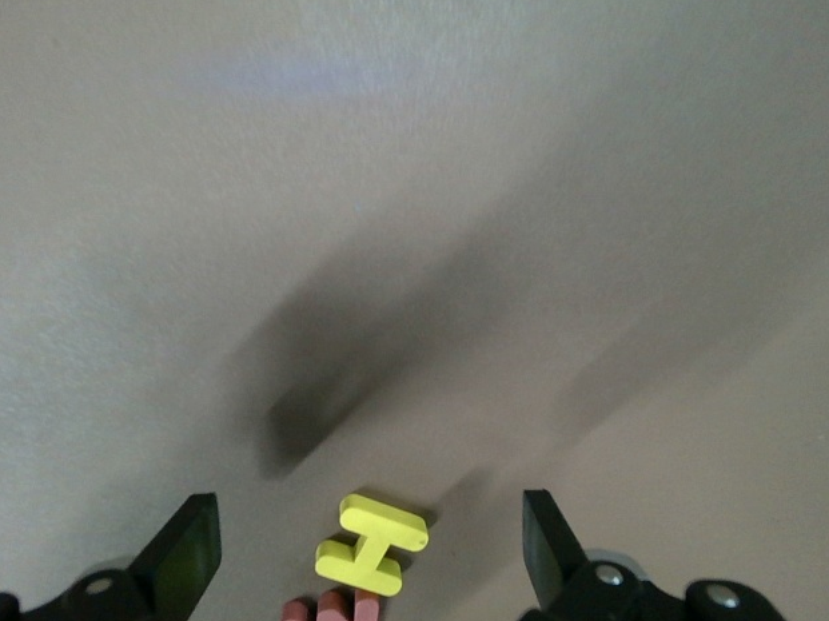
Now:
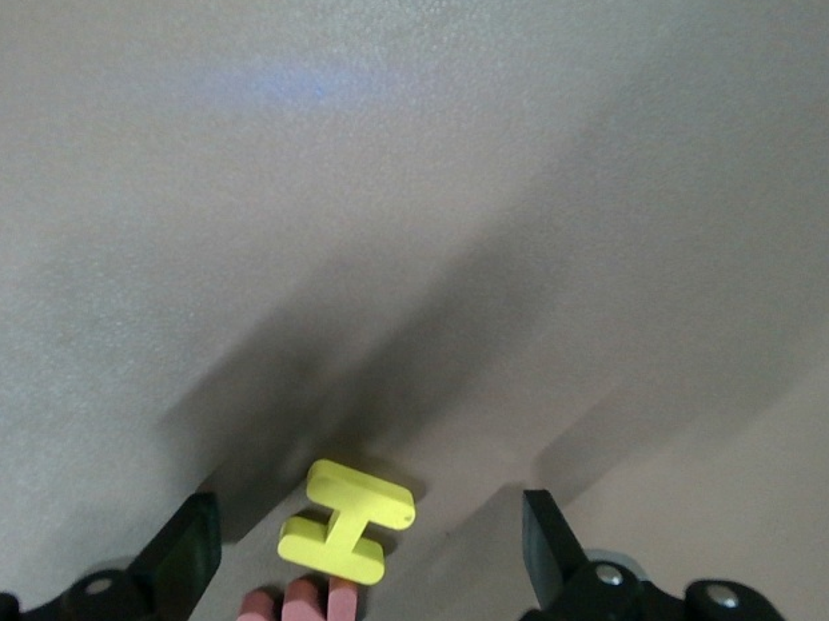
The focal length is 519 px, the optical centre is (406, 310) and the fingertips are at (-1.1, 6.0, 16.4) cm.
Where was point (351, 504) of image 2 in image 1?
[376, 531]
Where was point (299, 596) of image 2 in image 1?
[331, 605]
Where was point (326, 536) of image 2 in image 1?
[354, 556]
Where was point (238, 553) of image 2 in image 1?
[279, 569]
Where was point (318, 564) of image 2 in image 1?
[347, 579]
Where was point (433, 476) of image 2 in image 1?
[442, 506]
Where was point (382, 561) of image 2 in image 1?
[399, 576]
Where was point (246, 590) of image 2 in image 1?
[285, 601]
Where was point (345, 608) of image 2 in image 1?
[368, 615]
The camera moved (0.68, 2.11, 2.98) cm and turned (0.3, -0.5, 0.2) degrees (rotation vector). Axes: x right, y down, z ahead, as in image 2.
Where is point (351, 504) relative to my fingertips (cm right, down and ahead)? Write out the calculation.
In image 1: (376, 531)
Lens distortion: small
Without the rotation = (376, 531) rotated by (-0.3, 0.5, -0.2) degrees = (381, 534)
Disparity in x = 381 - 351 = 30 px
Pixels from centre = 381 - 406 = -25 px
Depth = (focal length * move right - pixels from centre * move ahead) / disparity = (519 * 0.68 - (-25) * 2.98) / 30 = (352.92 - (-74.5)) / 30 = 427.42 / 30 = 14.2 cm
Right of the camera = (x - centre x) * depth / focal length = (351 - 406) * 14.2 / 519 = -1.5 cm
Down from the camera = (y - centre y) * depth / focal length = (504 - 310) * 14.2 / 519 = 5.3 cm
Offset = (right, down, depth) - fingertips = (-1.5, 5.3, 14.2) - (-1.1, 6.0, 16.4) = (-0.4, -0.7, -2.2) cm
If I closed now, would that point be between the fingertips? yes
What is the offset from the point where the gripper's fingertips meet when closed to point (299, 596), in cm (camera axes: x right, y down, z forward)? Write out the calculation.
In image 1: (331, 605)
Lens distortion: small
Without the rotation = (331, 605) rotated by (-0.3, 0.5, -0.2) degrees = (336, 608)
Disparity in x = 336 - 299 = 37 px
Pixels from centre = 336 - 406 = -70 px
Depth = (focal length * move right - pixels from centre * move ahead) / disparity = (519 * 0.68 - (-70) * 2.98) / 37 = (352.92 - (-208.6)) / 37 = 561.52 / 37 = 15.2 cm
Right of the camera = (x - centre x) * depth / focal length = (299 - 406) * 15.2 / 519 = -3.1 cm
Down from the camera = (y - centre y) * depth / focal length = (596 - 310) * 15.2 / 519 = 8.4 cm
Offset = (right, down, depth) - fingertips = (-3.1, 8.4, 15.2) - (-1.1, 6.0, 16.4) = (-2.0, 2.4, -1.2) cm
If I closed now, would that point be between the fingertips? no
